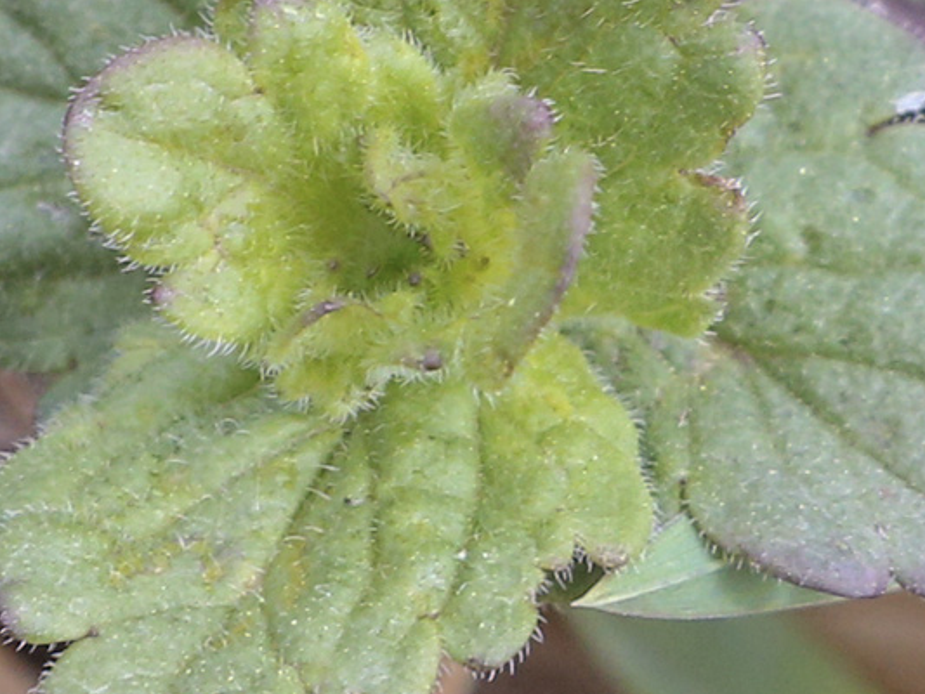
Please give distance of the purple-edged leaf at (292, 547) from the pair of opposite leaves at (415, 236). Report lengths in millimeters.
Answer:
Around 9 mm.
Let me know the depth of the purple-edged leaf at (292, 547). Report lengths in millimeters.
Answer:
Around 80 mm.
Roughly how far is the spot at (167, 538) from the spot at (151, 177) in the actual scene? Report lengths in millimeters.
Answer:
Around 9 mm.
How far is the pair of opposite leaves at (415, 236) from me, looking through this camera? Report lengths in millimeters.
Answer:
Around 82 mm.
For this image, determine the depth of the spot at (143, 635). Report lengths in millimeters.
Answer:
Around 78 mm.
